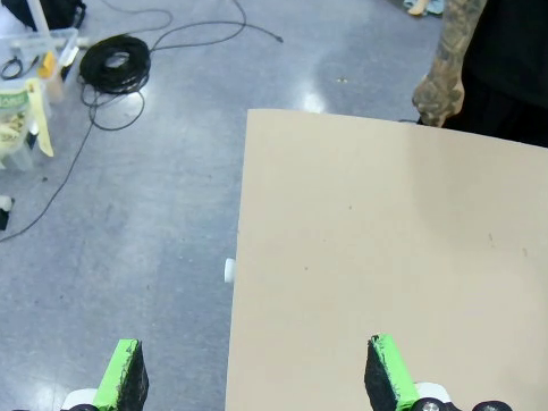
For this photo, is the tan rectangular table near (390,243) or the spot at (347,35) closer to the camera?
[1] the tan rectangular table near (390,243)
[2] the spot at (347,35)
[1]
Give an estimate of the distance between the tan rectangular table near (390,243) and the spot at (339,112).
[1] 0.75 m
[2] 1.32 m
[2]
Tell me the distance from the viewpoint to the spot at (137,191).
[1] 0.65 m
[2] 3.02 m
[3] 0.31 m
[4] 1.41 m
[4]
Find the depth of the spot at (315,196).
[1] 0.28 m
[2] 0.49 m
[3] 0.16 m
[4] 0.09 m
[2]
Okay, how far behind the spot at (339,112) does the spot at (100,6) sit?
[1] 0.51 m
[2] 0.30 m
[2]
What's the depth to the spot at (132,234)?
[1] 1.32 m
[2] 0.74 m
[1]
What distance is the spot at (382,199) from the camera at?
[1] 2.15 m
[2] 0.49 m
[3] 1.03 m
[2]
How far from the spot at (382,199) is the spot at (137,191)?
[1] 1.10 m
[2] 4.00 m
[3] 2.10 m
[1]
